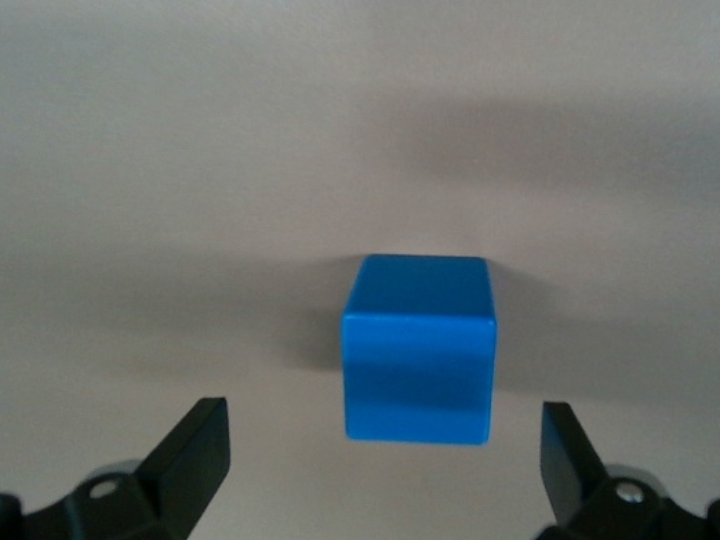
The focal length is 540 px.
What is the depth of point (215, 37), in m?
0.183
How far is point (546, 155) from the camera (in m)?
0.192
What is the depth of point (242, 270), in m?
0.212
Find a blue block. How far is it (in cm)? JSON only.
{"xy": [420, 314], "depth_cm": 16.5}
